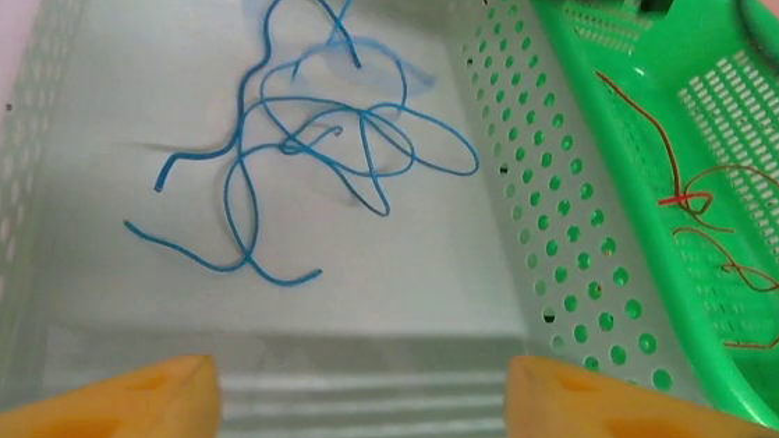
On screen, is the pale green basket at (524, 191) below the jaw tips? no
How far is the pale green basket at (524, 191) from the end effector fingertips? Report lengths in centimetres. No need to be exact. 23 centimeters
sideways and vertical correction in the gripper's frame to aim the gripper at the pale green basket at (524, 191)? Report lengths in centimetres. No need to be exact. right 9 centimeters, down 7 centimeters
